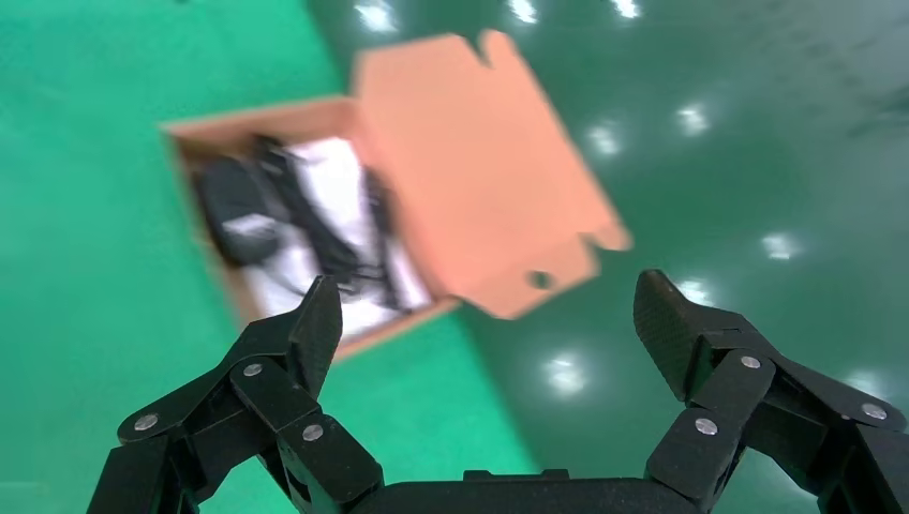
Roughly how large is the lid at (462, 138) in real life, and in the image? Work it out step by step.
Real size ≈ 32.6 cm
Edges: (407, 44), (555, 294)
Size in the image = √((555 − 407)² + (294 − 44)²) = 291 px
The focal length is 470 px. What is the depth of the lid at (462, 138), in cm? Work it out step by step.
Depth = focal length × real size / size in the image = 470 × 32.6 / 291 = 52.7 cm
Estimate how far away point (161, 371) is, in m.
0.382
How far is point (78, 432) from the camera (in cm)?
34.9
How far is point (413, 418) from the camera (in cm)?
44.4
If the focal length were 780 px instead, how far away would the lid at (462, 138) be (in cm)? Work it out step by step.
Depth = focal length × real size / size in the image = 780 × 32.6 / 291 = 87.4 cm
